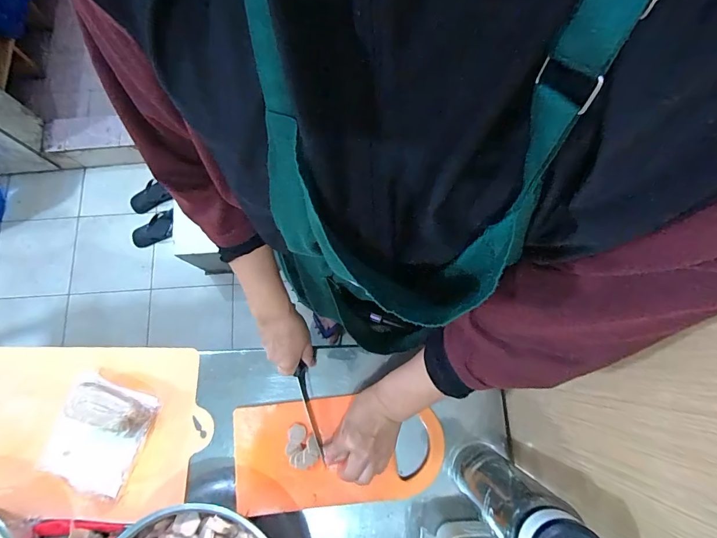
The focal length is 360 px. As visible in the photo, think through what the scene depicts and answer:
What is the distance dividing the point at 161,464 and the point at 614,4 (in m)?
0.657

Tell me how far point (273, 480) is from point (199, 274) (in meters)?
0.950

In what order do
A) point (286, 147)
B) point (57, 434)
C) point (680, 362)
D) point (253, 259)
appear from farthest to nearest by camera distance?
point (57, 434) > point (253, 259) > point (680, 362) > point (286, 147)

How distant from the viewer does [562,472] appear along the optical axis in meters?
0.434

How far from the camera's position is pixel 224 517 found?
0.462 metres

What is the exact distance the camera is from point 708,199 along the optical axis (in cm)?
14.4

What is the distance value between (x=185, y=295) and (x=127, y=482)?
2.795ft

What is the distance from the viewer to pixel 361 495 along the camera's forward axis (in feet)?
1.700

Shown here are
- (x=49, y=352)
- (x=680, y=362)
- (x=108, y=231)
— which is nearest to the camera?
(x=680, y=362)

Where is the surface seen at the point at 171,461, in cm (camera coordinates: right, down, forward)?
(-27.3, 27.9, 52.2)

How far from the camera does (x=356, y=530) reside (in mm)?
517

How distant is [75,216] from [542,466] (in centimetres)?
162.8

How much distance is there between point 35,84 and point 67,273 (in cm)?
77.5

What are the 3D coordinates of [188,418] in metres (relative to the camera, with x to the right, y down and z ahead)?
(-0.258, 0.224, 0.540)

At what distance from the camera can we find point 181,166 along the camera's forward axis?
1.135 feet

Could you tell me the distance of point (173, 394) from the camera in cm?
54.9

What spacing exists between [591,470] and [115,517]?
0.602 meters

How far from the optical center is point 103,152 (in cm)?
138.8

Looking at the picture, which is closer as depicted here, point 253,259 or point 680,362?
point 680,362

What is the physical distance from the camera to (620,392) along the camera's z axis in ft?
1.085

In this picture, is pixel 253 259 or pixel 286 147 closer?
pixel 286 147

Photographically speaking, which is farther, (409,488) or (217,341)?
(217,341)

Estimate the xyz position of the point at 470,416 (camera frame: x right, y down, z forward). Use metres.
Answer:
(0.168, 0.223, 0.564)
